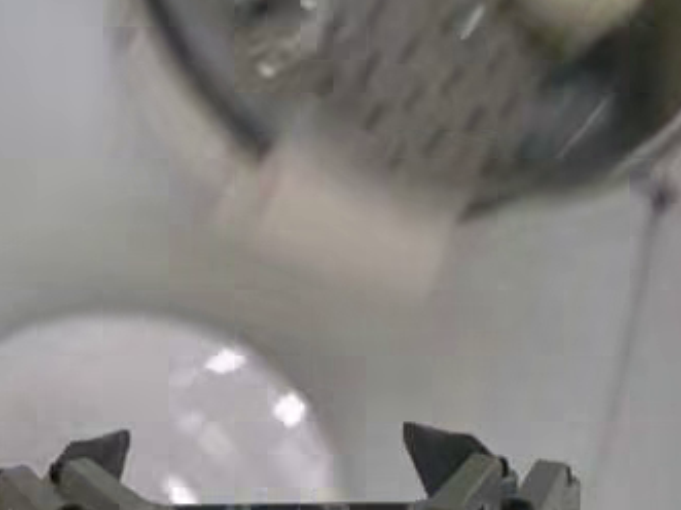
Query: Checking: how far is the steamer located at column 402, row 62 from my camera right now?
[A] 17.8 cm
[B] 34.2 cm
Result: B
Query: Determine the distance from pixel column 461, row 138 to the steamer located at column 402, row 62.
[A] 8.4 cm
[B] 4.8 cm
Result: B
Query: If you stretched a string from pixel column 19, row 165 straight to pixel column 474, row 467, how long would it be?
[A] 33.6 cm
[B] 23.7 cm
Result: A
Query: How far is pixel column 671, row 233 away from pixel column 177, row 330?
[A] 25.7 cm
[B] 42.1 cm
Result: B
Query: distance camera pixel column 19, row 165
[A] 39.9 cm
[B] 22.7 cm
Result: A
